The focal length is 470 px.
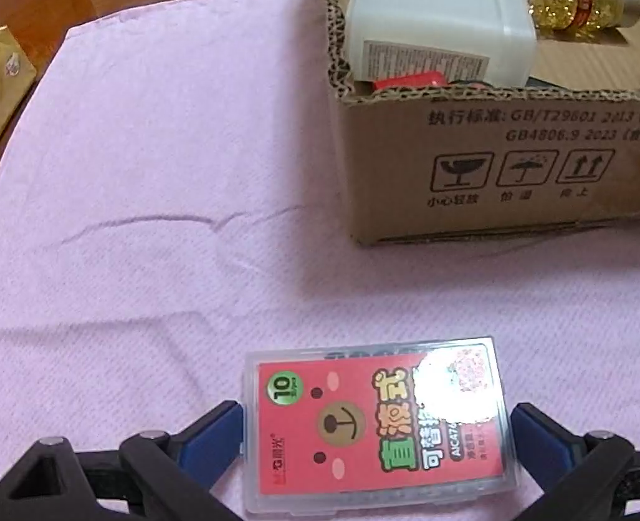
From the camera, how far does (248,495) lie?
0.416 ft

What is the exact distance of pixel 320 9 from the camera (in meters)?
0.285

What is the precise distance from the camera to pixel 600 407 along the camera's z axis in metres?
0.143

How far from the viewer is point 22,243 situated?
0.679 feet

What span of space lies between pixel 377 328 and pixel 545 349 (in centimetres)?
6.5

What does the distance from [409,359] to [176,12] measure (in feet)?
1.016

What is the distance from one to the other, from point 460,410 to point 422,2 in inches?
6.61

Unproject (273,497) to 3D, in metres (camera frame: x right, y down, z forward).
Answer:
(-0.015, 0.070, 0.126)

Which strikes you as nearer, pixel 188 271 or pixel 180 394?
pixel 180 394

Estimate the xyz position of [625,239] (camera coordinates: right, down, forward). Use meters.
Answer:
(0.137, -0.012, 0.178)

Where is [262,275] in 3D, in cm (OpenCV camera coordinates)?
(-2.3, 0.6, 18.3)

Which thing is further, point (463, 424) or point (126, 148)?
point (126, 148)

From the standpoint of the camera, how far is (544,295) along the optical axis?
0.552 feet

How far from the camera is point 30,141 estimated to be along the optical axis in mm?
250

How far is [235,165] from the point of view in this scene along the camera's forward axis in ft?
0.705

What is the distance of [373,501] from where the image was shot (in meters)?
0.123

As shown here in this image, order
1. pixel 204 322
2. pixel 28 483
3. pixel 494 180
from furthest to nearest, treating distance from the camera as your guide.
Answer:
pixel 204 322 > pixel 494 180 > pixel 28 483

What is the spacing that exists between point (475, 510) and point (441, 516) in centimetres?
1.1

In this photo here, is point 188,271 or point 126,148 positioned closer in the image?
point 188,271

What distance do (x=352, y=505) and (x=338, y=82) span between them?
123 mm

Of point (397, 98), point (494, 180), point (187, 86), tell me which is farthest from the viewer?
point (187, 86)

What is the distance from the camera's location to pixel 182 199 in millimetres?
207

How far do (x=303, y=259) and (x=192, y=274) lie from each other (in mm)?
46
